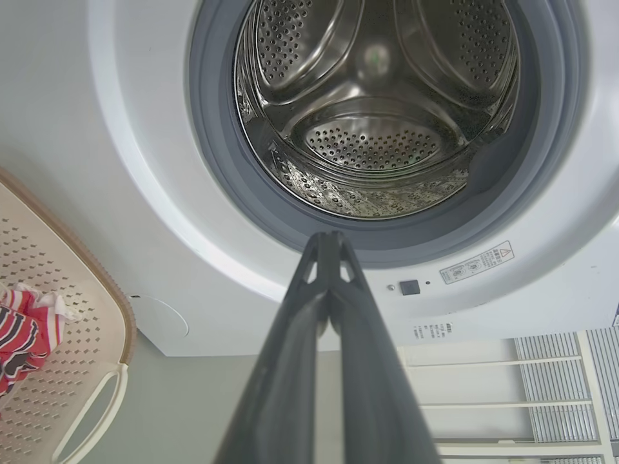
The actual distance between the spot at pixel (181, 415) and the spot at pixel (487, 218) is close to 651 mm.
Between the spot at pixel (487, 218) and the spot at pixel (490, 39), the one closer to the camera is the spot at pixel (487, 218).
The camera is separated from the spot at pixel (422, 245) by 350 mm.
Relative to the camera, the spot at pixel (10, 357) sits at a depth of 321 mm.
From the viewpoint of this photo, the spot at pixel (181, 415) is 633 mm away.
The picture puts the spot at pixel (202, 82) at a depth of 292 mm.
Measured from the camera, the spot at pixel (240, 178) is 349 mm away.
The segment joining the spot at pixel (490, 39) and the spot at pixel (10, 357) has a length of 768 mm.
